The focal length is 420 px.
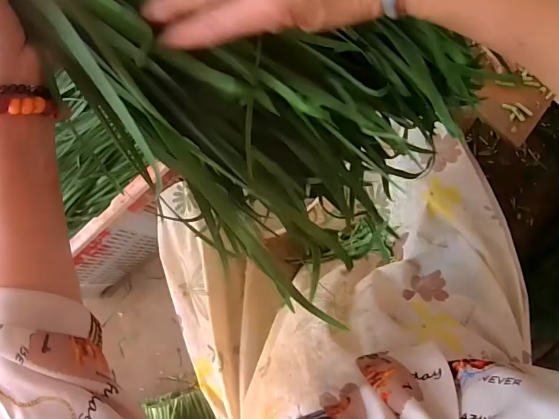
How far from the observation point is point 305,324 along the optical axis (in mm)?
400

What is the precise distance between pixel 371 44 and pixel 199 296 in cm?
36.3

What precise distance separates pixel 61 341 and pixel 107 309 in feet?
2.904

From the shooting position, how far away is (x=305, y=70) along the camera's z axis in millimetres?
251

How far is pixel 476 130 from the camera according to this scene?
907mm

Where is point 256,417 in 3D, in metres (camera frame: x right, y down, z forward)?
(-0.019, 0.207, 0.381)

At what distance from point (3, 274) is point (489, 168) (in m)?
1.014

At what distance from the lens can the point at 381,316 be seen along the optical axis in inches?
14.13

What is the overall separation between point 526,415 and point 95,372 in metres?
0.233

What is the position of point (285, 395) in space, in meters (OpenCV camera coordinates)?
(0.008, 0.168, 0.352)

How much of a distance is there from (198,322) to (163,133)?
0.313m

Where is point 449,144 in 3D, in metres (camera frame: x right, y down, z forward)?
(0.213, -0.083, 0.487)

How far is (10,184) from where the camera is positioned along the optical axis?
19.5 centimetres

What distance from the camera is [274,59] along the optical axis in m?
0.247

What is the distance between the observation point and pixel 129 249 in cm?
87.4

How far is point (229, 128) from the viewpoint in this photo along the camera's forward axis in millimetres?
267

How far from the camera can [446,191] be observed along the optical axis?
43.7 centimetres

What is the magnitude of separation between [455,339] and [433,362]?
80mm
